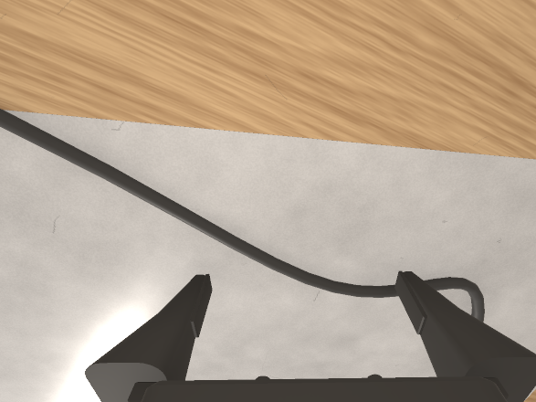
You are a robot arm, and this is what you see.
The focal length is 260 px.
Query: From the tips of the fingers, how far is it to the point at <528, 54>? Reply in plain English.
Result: About 131 mm from the point at <528, 54>.
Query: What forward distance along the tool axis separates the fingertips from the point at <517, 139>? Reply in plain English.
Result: Around 7 mm to go.
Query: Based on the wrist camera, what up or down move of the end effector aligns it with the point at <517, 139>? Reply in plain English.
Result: Around 73 mm up, I think.
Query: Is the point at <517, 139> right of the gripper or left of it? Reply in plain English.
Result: Pretty sure it's right.
